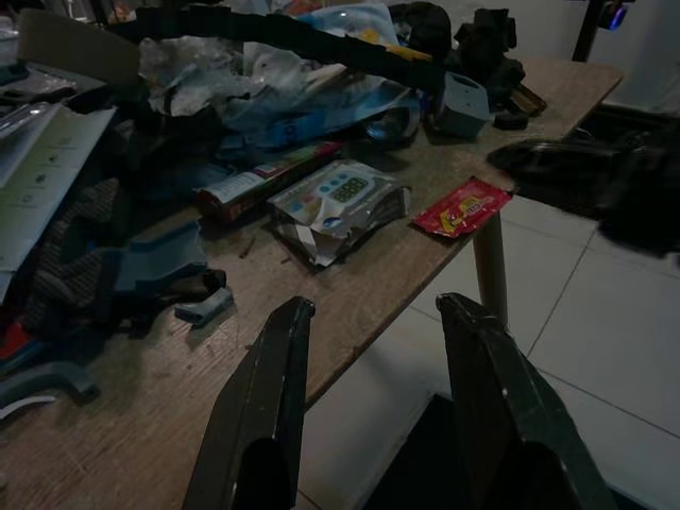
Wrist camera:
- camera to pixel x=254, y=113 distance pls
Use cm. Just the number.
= 38.9
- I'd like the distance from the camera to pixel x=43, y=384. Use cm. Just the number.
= 22.6
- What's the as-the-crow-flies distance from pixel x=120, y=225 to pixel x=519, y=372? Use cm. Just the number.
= 25.5
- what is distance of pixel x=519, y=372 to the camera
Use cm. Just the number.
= 7.8
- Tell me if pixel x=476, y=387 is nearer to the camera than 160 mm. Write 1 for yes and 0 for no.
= 1
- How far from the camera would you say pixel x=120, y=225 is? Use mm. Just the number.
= 266
